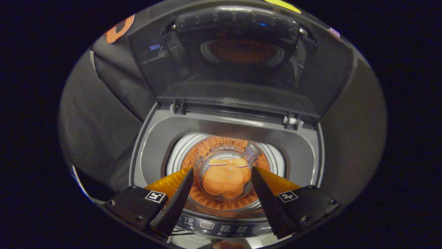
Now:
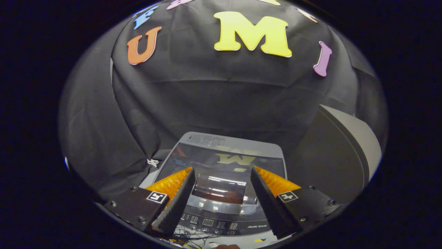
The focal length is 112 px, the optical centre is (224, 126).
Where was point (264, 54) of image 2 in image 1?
out of view
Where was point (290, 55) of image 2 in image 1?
out of view
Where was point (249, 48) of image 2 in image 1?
out of view
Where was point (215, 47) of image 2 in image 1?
out of view
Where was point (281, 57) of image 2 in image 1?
out of view
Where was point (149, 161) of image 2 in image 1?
hidden
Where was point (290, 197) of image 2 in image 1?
on the gripper
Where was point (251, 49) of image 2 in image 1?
out of view
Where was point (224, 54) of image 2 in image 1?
out of view
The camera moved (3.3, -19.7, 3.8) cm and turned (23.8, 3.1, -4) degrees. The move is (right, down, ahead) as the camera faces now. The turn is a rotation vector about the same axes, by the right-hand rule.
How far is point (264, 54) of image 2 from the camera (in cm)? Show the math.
In image 1: out of view, so can't triangulate
Depth ~ 21.5 cm
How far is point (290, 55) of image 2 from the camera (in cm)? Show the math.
In image 1: out of view, so can't triangulate
Depth ~ 19.8 cm
